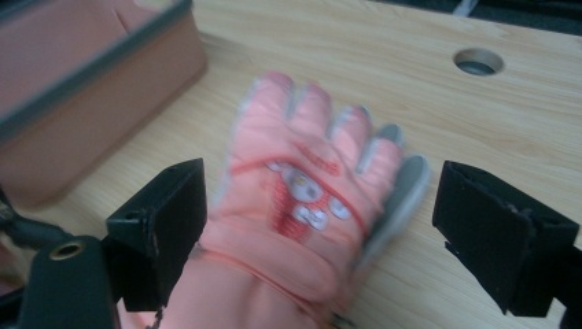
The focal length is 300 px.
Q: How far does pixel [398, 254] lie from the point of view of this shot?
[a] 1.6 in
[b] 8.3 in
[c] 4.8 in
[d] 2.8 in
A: [b] 8.3 in
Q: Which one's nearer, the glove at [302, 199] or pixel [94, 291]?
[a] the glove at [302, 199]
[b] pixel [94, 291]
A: [b] pixel [94, 291]
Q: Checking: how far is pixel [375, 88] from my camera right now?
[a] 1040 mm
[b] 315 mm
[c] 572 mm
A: [b] 315 mm
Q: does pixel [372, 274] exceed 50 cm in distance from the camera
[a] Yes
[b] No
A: [b] No
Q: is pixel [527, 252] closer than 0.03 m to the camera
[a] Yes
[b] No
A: [b] No
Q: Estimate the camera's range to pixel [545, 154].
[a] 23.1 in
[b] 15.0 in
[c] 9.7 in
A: [c] 9.7 in
